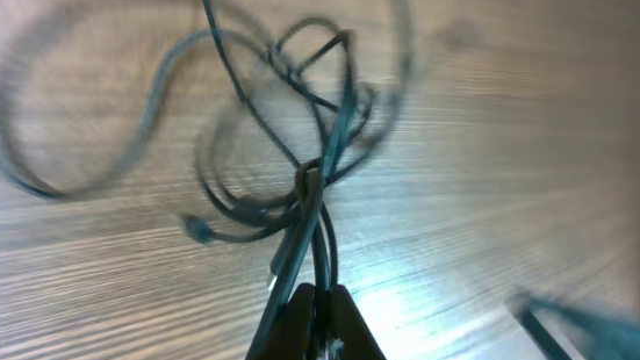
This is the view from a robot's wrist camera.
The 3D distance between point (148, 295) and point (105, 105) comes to 0.111 meters.
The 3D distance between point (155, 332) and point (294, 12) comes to 0.224 meters.
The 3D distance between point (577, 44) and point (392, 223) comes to 0.367 meters.
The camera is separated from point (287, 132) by 0.262 meters.
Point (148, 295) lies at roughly 0.222 meters from the camera.
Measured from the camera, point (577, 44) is 0.462 meters away.
